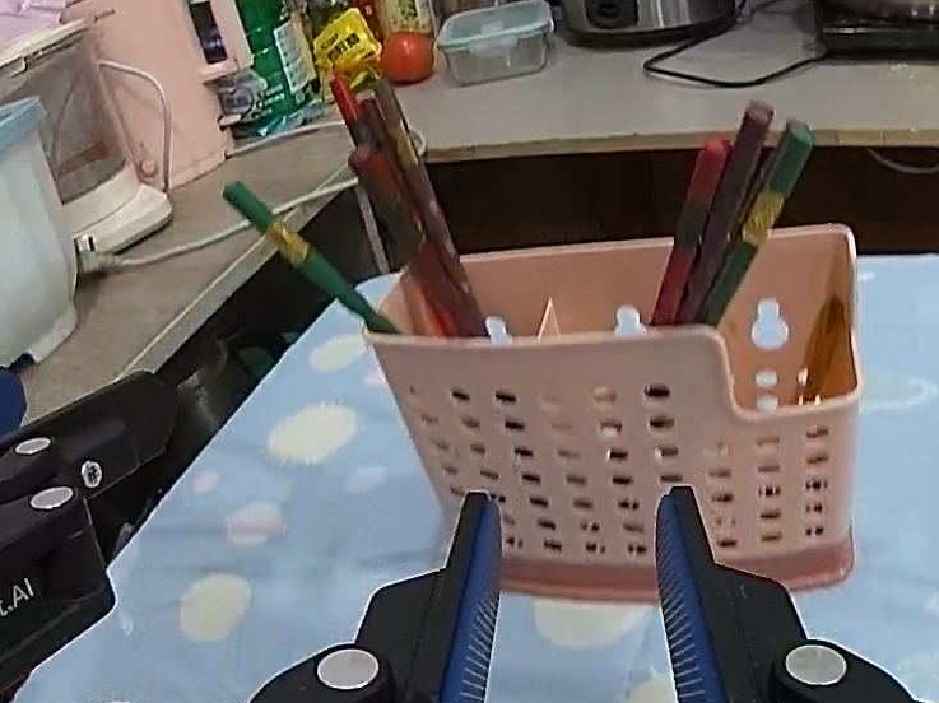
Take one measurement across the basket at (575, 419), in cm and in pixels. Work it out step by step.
True span: about 17.7 cm
Opposite edges: (410, 436), (857, 403)
Apparent span = sqrt((857 - 410)^2 + (436 - 403)^2) = 448 px
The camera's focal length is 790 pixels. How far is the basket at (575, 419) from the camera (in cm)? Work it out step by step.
Depth = focal length * true span / apparent span = 790 * 17.7 / 448 = 31.2 cm
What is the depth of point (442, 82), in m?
1.00
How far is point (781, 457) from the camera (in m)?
0.29
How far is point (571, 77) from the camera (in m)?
0.92
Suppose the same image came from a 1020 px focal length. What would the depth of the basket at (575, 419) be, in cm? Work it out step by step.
Depth = focal length * true span / apparent span = 1020 * 17.7 / 448 = 40.3 cm
